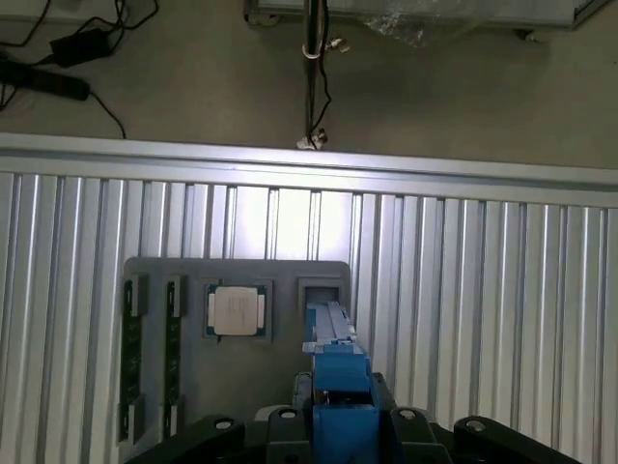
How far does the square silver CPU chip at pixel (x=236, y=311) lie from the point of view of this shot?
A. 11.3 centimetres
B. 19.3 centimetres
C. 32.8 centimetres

C.

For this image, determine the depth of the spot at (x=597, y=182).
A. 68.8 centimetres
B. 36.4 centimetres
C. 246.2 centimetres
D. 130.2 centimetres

B.

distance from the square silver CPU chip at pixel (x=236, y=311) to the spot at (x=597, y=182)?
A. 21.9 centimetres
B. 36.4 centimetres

B.

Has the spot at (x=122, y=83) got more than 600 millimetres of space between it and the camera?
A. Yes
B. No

A.

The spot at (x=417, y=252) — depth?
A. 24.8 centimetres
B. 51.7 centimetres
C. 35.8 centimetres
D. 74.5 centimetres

C.

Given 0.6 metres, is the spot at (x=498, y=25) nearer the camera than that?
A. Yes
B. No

B.

